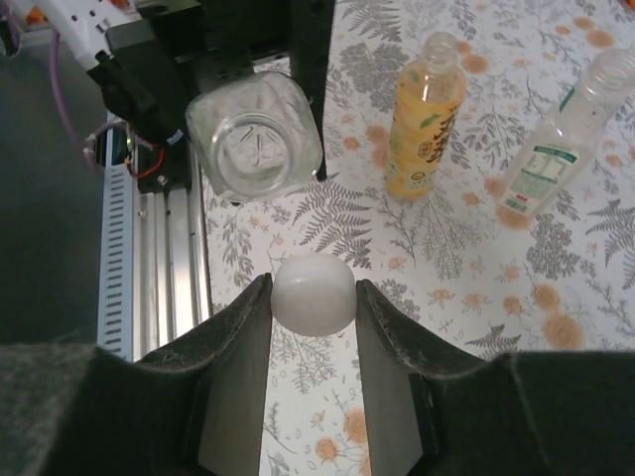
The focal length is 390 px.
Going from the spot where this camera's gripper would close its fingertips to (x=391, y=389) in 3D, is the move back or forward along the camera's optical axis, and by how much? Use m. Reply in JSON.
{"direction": "back", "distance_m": 0.072}

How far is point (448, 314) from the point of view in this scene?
430 mm

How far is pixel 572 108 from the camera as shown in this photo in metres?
0.344

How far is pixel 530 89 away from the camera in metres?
0.565

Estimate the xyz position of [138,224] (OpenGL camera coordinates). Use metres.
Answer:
(-0.234, 0.015, -0.503)

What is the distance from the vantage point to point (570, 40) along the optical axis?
23.84 inches

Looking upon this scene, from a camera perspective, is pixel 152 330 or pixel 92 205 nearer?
pixel 152 330

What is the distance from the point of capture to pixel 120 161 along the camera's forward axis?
21.63 inches

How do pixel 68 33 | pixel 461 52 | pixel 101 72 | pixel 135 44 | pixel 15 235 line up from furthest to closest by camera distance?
pixel 461 52, pixel 15 235, pixel 101 72, pixel 68 33, pixel 135 44

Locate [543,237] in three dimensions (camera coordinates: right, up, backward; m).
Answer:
(0.268, -0.001, -0.464)

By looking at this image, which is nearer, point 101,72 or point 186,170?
point 101,72

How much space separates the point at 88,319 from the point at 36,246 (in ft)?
0.447

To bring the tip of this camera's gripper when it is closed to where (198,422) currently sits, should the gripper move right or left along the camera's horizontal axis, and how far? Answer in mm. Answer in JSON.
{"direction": "left", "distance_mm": 16}

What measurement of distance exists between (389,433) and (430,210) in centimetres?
43.4

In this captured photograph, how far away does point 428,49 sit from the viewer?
0.325m

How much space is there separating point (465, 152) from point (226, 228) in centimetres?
33.2

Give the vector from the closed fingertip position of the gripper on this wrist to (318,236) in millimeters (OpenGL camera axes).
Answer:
(1, 19, -331)

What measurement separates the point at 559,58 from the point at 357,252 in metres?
0.449

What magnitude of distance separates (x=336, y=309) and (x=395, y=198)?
0.379 meters

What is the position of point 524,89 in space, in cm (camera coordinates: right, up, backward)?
(30.0, 21.5, -56.6)

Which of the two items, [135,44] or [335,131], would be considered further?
[335,131]

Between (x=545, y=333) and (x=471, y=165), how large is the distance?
226 mm

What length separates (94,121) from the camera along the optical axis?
586 mm

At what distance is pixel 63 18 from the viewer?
0.384 m

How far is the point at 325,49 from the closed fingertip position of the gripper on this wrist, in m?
0.129

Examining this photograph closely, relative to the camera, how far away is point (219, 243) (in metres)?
0.484

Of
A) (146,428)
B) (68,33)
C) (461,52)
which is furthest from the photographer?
(461,52)
